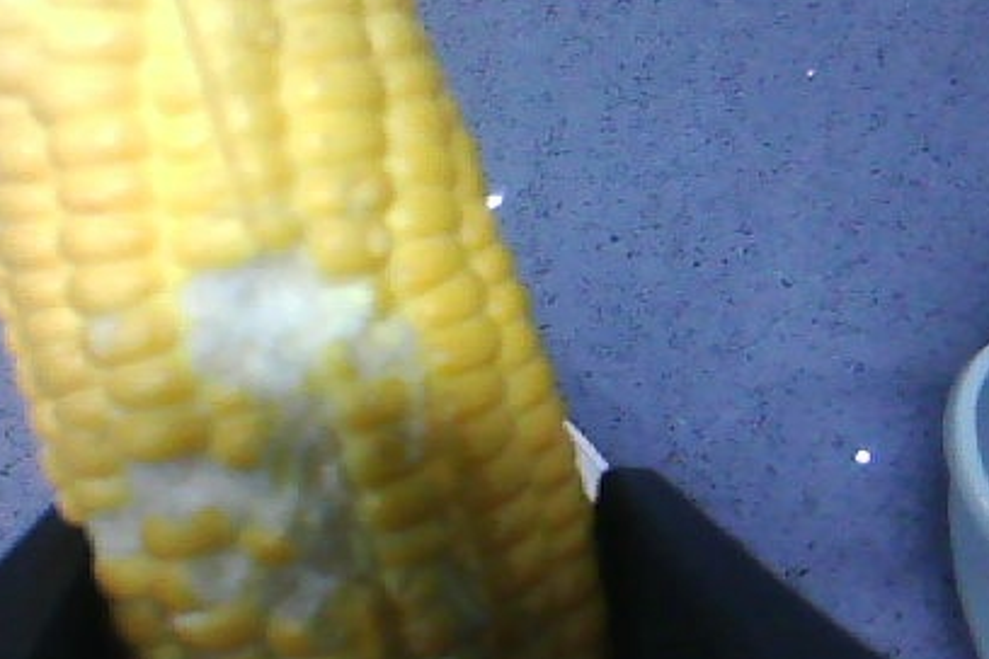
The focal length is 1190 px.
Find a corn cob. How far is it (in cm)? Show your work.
Pixel: (258, 301)
Edge pixels: (20, 383), (498, 239)
Span in the image = √((498 − 20)² + (383 − 239)²) = 499 px
Physical span ≈ 4.1 cm
Depth = focal length × physical span ÷ span in the image = 1190 × 4.1 ÷ 499 = 9.8 cm
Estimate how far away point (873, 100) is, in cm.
46.9
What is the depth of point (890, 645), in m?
0.375
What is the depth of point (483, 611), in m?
0.097
